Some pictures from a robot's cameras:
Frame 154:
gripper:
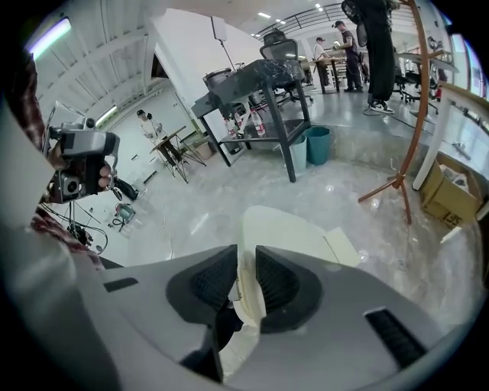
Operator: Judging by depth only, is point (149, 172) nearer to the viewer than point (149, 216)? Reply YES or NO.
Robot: NO
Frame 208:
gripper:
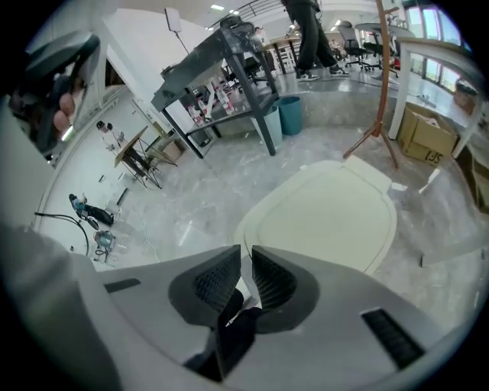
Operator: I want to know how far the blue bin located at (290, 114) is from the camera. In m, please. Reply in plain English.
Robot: As far as I can tell, the blue bin located at (290, 114) is 0.78 m from the camera.
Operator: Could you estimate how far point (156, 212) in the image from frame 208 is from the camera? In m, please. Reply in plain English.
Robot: From the lens, point (156, 212) in the image from frame 208 is about 1.20 m away.
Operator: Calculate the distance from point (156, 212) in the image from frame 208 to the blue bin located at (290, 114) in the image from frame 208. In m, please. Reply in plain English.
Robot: The segment joining point (156, 212) in the image from frame 208 and the blue bin located at (290, 114) in the image from frame 208 has a length of 1.75 m.
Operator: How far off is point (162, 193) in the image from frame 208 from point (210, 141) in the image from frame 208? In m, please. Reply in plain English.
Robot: Going straight from point (210, 141) in the image from frame 208 to point (162, 193) in the image from frame 208 covers 1.04 m.
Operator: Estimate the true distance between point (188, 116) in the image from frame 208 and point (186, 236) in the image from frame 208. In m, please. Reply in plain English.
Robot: The distance from point (188, 116) in the image from frame 208 to point (186, 236) in the image from frame 208 is 1.68 m.
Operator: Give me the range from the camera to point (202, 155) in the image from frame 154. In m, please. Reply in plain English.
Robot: Point (202, 155) in the image from frame 154 has a depth from the camera of 2.20 m.
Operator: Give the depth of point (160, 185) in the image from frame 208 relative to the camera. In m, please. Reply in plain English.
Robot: The z-distance from the camera to point (160, 185) in the image from frame 208 is 1.61 m.
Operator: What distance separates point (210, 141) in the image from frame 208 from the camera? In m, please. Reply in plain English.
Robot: Looking through the camera, point (210, 141) in the image from frame 208 is about 1.65 m away.
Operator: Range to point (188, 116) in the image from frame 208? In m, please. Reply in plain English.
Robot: Measured from the camera, point (188, 116) in the image from frame 208 is 1.47 m away.
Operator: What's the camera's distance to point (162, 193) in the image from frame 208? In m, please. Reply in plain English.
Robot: From where the picture was taken, point (162, 193) in the image from frame 208 is about 1.39 m away.
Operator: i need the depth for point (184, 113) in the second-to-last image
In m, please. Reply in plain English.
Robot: Relative to the camera, point (184, 113) in the second-to-last image sits at a depth of 4.30 m.
